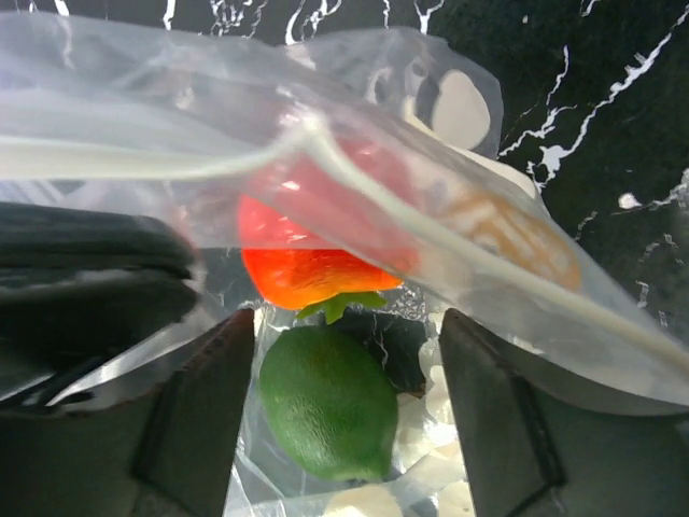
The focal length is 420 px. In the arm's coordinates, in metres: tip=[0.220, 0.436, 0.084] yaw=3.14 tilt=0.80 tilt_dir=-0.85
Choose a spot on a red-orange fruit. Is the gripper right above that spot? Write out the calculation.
Red-orange fruit: at (307, 269)
Spot straight below the gripper: (426, 267)
Offset right in the image ≈ -0.016 m
Offset up in the image ≈ 0.015 m
Image right, in the arm's axes = (cos(yaw), sin(yaw)) = (cos(3.14), sin(3.14)) = (-1.000, 0.002)
Image up, in the arm's axes = (-sin(yaw), cos(yaw)) = (-0.002, -1.000)
Move = offset right × image right + offset up × image up = -0.016 × (-1.000, 0.002) + 0.015 × (-0.002, -1.000) = (0.016, -0.015) m
Target = tip + move = (0.220, 0.436) + (0.016, -0.015) = (0.236, 0.421) m
Length of the move = √(0.016² + (-0.015)²) = 0.022 m
Lined up (within 0.02 m)? 0.022 ≥ 0.02, so no
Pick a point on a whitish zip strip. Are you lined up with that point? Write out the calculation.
Whitish zip strip: at (449, 238)
Spot straight below the gripper: (426, 267)
Offset right in the image ≈ 0.023 m
Offset up in the image ≈ 0.024 m
Image right, in the arm's axes = (cos(yaw), sin(yaw)) = (cos(3.14), sin(3.14)) = (-1.000, 0.002)
Image up, in the arm's axes = (-sin(yaw), cos(yaw)) = (-0.002, -1.000)
Move = offset right × image right + offset up × image up = 0.023 × (-1.000, 0.002) + 0.024 × (-0.002, -1.000) = (-0.023, -0.024) m
Target = tip + move = (0.220, 0.436) + (-0.023, -0.024) = (0.197, 0.412) m
Length of the move = √((-0.023)² + (-0.024)²) = 0.033 m
Lined up (within 0.02 m)? 0.033 ≥ 0.02, so no
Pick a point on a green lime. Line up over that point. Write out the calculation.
Green lime: at (328, 404)
Spot straight below the gripper: (426, 267)
Offset right in the image ≈ -0.025 m
Offset up in the image ≈ -0.059 m
Image right, in the arm's axes = (cos(yaw), sin(yaw)) = (cos(3.14), sin(3.14)) = (-1.000, 0.002)
Image up, in the arm's axes = (-sin(yaw), cos(yaw)) = (-0.002, -1.000)
Move = offset right × image right + offset up × image up = -0.025 × (-1.000, 0.002) + (-0.059) × (-0.002, -1.000) = (0.025, 0.059) m
Target = tip + move = (0.220, 0.436) + (0.025, 0.059) = (0.245, 0.495) m
Length of the move = √(0.025² + 0.059²) = 0.064 m
Lined up to begin with (within 0.02 m)? 0.064 ≥ 0.02, so no
